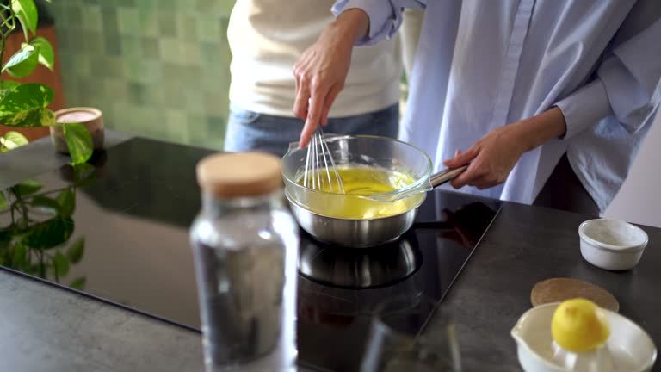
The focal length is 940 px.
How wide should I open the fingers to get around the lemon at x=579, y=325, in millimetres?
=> The lemon at x=579, y=325: about 58 millimetres.
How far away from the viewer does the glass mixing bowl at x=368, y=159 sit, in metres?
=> I'd estimate 1.359 metres.
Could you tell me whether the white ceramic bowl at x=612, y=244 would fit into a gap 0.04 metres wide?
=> No.
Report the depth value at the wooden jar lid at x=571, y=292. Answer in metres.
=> Close to 1.087 metres.
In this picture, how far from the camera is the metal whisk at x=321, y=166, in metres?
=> Roughly 1.321 metres.
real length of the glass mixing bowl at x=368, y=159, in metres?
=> It comes to about 0.200 metres.
